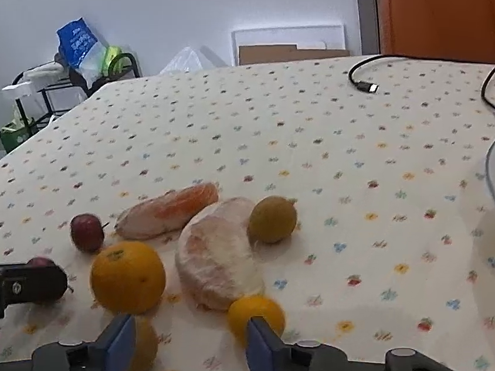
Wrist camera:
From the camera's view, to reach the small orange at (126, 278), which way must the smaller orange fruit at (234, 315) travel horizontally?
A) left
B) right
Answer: A)
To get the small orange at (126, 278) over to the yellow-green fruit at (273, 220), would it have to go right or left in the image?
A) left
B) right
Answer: B)
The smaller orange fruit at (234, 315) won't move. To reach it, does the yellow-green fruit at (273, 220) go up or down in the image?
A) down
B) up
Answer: A)
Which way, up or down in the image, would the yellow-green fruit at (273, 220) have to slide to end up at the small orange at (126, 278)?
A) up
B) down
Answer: B)
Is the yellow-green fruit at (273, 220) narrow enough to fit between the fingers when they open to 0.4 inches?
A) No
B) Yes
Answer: A)
